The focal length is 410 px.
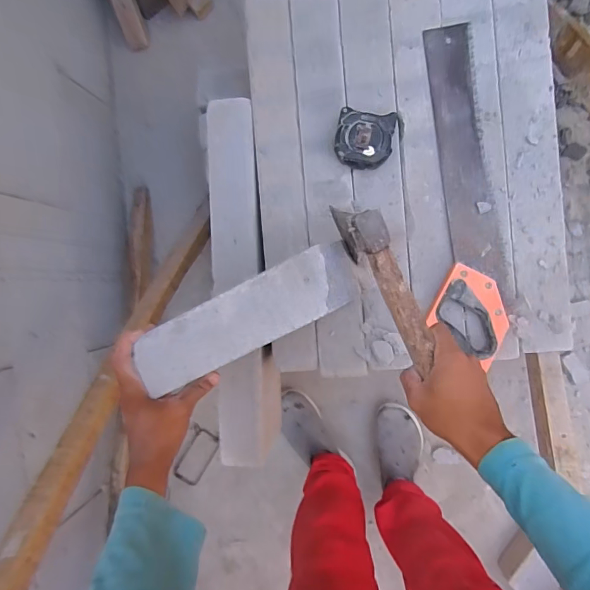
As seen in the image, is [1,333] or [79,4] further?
[79,4]

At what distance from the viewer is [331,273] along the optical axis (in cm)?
46.3

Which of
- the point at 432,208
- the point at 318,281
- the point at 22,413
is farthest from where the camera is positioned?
the point at 22,413

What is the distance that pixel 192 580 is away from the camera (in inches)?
15.42

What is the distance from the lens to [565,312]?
1.961 ft

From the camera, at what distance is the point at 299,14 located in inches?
24.60

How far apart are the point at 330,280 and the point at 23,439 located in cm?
60.2

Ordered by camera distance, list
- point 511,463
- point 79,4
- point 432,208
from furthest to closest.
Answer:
1. point 79,4
2. point 432,208
3. point 511,463

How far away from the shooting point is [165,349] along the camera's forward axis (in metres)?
0.475

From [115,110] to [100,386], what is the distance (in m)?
0.742

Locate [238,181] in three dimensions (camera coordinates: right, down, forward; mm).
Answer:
(-90, -180, 655)

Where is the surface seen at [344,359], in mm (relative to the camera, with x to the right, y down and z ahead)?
(78, 102, 648)

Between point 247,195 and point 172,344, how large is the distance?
28.9 centimetres

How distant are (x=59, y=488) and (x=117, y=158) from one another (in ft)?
2.560

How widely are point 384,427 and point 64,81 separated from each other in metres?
1.033

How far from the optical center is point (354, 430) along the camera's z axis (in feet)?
3.457

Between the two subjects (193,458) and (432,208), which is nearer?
(432,208)

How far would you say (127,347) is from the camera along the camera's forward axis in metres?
0.471

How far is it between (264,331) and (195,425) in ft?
2.368

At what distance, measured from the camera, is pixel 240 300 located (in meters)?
0.459

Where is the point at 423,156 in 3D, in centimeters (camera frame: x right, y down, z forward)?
(19.2, -20.7, 61.6)

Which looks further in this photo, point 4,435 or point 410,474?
point 410,474

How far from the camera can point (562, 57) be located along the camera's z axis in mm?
757
